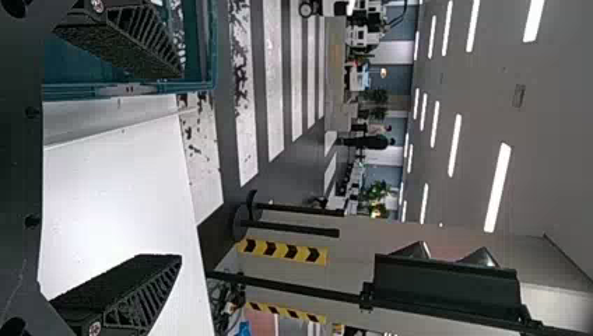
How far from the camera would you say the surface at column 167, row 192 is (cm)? about 57.7 cm
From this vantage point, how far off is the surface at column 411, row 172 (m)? about 11.291 m
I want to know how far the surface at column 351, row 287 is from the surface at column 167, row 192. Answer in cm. about 227.1 cm
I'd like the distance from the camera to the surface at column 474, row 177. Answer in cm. about 473.5 cm
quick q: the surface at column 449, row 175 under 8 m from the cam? yes
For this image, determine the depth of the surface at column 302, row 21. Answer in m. about 4.255 m
